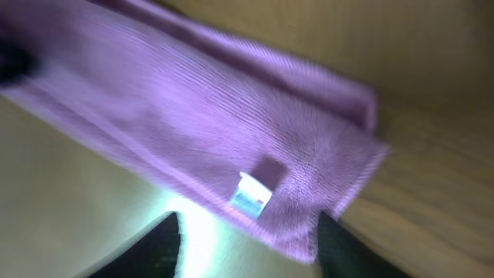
From the fingertips, how far forward (along the gripper axis) is the purple cloth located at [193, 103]?
1: 5.0 cm
2: 2.5 cm
3: 10.1 cm
4: 1.2 cm
3
From the fingertips, how far forward (along the gripper axis) is the small white label?
1: 7.3 cm
2: 4.5 cm
1
Need the left-right offset of the small white label wrt the fingertips.
Right 0.4 cm.
Horizontally speaking, is the purple cloth right of the tool tip?
1: Yes
2: No
2
on the wrist cam picture how far up or down is the purple cloth from where the fingers aim
Up 1.9 cm.
